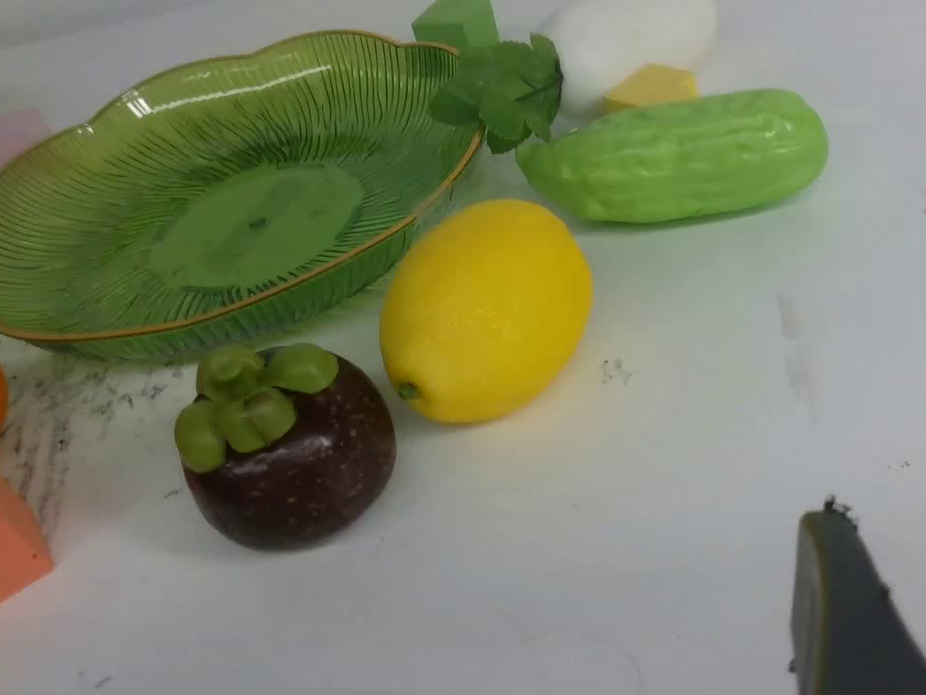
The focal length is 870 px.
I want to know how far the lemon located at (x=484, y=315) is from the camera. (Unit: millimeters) 272 millimeters
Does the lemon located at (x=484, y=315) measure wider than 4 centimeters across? Yep
